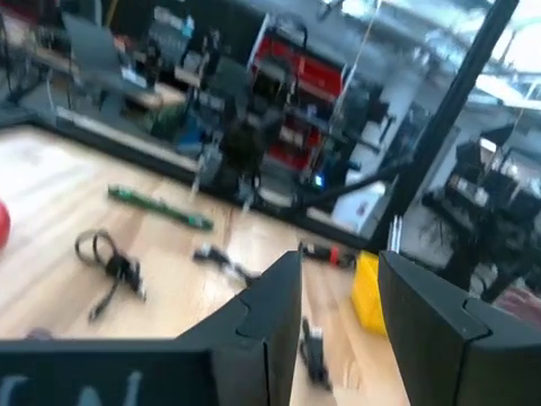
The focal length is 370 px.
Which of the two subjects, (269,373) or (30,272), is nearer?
(269,373)

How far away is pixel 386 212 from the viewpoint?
0.806m

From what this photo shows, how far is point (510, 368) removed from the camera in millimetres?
45

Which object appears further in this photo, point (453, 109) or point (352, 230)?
point (352, 230)

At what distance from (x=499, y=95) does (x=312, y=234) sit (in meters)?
4.441

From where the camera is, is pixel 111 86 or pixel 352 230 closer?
pixel 352 230

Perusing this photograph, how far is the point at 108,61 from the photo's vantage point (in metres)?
2.022

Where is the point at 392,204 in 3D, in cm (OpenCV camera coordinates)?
(27.6, 0.4, 79.6)

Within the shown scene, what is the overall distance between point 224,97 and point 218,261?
25.8 centimetres

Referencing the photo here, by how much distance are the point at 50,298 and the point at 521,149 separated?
4.931 metres

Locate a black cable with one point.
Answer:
(109,265)

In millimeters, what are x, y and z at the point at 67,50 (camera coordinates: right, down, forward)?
(-976, -739, 1875)

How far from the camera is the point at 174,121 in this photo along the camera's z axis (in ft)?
7.857

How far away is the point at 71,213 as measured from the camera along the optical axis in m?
0.495

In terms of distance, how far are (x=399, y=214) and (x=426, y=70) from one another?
175.51 inches

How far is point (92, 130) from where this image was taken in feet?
2.598

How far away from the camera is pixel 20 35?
73.38 inches

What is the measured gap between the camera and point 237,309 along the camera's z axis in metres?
0.071
